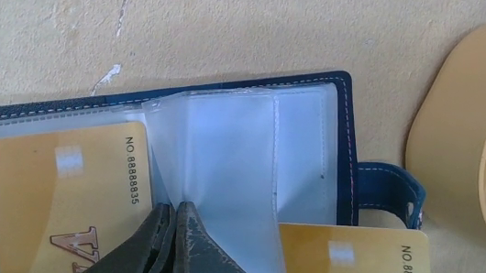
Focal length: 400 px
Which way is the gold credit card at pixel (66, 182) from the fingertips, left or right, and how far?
left by 37 millimetres
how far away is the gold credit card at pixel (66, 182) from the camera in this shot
135 millimetres
